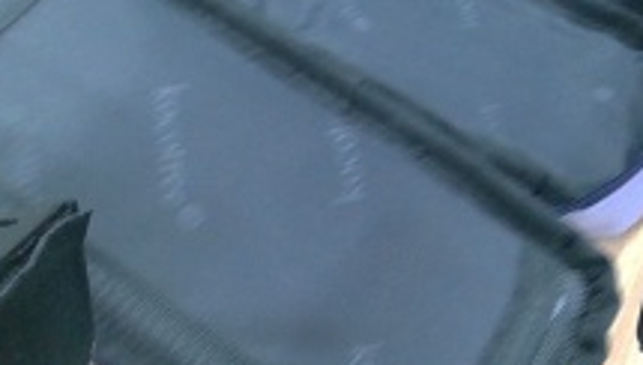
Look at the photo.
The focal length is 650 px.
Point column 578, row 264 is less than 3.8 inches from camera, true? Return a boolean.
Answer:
false
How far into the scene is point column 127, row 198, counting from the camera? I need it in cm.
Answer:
about 18.0 centimeters
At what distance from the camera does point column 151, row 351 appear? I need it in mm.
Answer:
about 164 millimeters
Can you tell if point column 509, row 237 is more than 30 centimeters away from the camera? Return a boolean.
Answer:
false
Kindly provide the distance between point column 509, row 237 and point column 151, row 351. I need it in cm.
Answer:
about 10.1 centimeters
